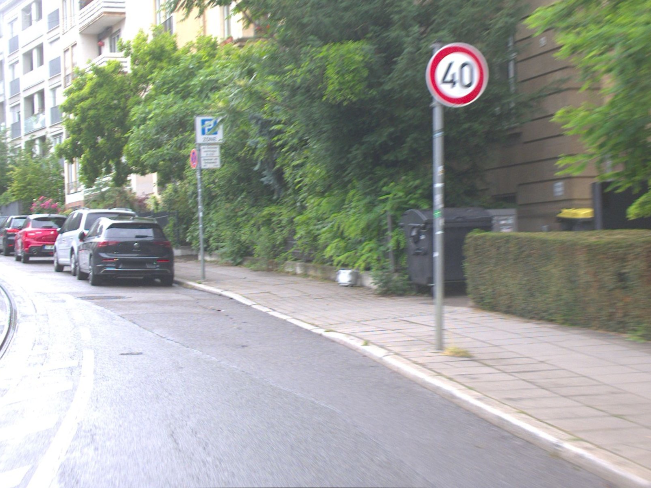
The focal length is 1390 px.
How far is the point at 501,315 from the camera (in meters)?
17.9

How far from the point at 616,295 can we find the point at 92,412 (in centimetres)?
579

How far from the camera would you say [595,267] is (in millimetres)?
14939

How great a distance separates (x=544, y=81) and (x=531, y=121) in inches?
99.7

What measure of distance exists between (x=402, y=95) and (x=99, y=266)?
9.48 metres

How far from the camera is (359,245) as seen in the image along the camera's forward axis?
2512 cm

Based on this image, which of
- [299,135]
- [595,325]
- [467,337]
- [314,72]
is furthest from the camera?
[299,135]

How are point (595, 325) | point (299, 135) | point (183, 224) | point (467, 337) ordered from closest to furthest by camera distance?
point (595, 325) < point (467, 337) < point (299, 135) < point (183, 224)

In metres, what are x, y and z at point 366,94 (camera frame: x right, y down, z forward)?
(0.66, -2.41, 22.73)

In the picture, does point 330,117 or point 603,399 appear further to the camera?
point 330,117

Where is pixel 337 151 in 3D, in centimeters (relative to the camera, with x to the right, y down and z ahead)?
(21, -161, 2430)

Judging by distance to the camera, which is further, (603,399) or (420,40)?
(420,40)

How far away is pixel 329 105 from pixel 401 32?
2043 millimetres

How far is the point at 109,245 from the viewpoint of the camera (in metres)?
29.1

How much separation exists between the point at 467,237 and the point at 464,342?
688 centimetres

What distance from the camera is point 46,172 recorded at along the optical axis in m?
78.7

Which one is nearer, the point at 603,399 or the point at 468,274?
the point at 603,399

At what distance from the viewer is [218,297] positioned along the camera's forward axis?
27121 millimetres

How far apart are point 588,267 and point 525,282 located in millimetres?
1938

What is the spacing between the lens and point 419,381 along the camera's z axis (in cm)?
1262

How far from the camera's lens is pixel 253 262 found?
34956 millimetres

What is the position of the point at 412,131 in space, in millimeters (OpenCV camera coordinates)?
(1516, -1940, 24196)

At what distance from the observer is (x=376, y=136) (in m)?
24.5
